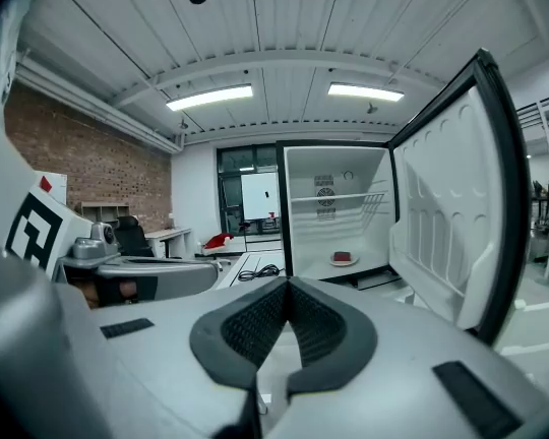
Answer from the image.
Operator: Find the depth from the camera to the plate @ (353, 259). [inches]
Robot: 21.5
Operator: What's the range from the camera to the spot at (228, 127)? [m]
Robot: 3.223
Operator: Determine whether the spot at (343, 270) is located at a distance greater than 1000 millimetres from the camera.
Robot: No.
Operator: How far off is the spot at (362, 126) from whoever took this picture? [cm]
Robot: 306.1
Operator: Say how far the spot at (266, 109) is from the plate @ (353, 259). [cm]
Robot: 316.0
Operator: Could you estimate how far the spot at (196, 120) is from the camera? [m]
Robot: 2.703
